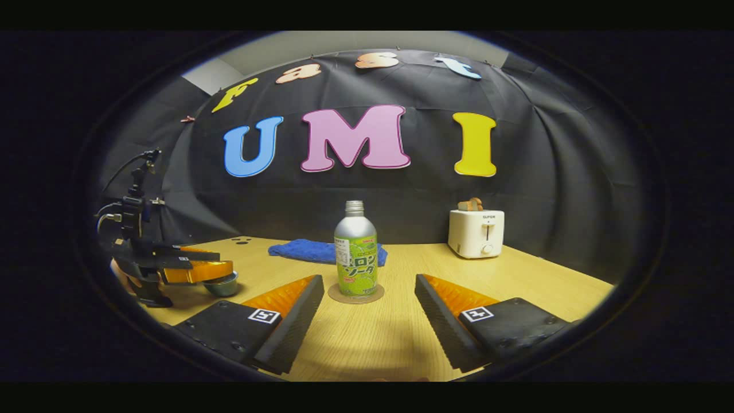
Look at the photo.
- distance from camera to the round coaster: 10.5 inches.
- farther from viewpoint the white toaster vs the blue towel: The blue towel.
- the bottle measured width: 2.5 inches.
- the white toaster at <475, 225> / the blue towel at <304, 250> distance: 18.4 inches.
